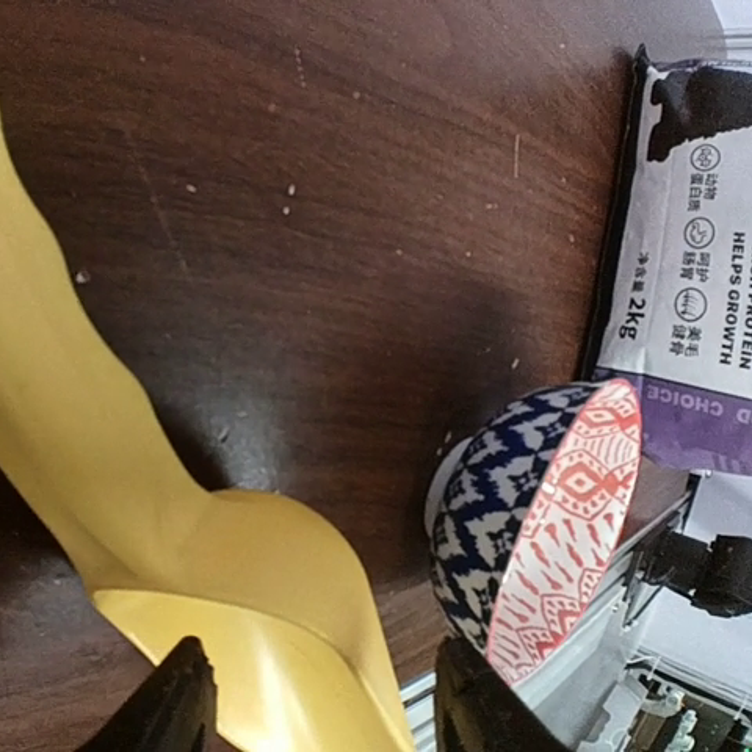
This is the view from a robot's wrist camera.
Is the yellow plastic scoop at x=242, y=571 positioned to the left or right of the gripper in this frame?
left
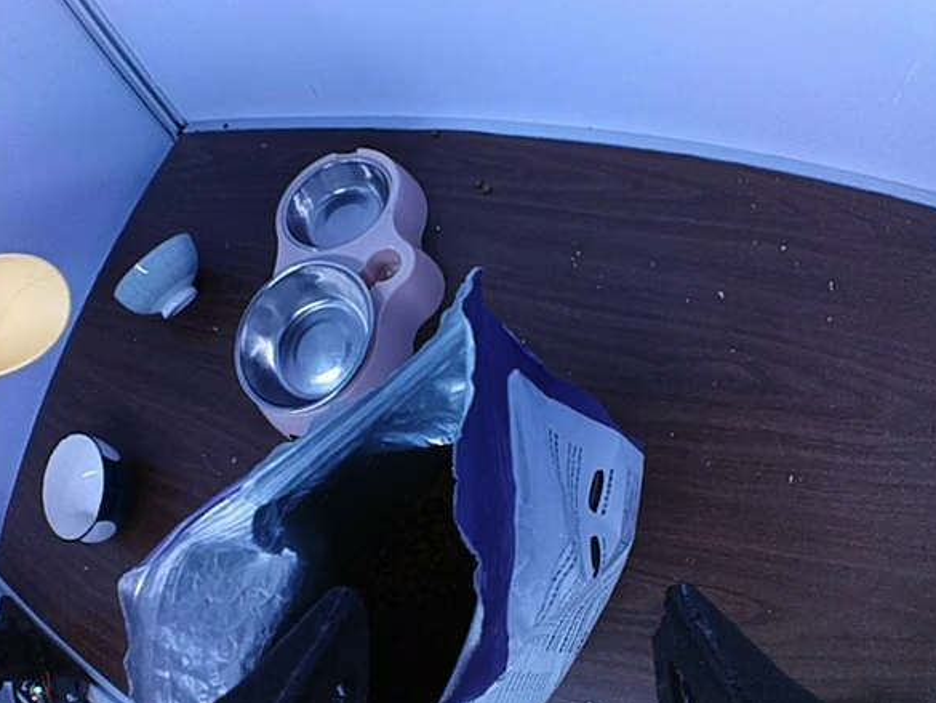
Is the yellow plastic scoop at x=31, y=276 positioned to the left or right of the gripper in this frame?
left
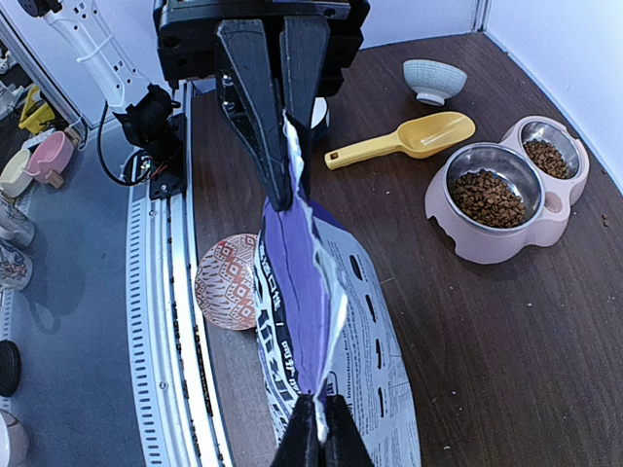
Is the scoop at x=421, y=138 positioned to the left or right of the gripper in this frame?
right
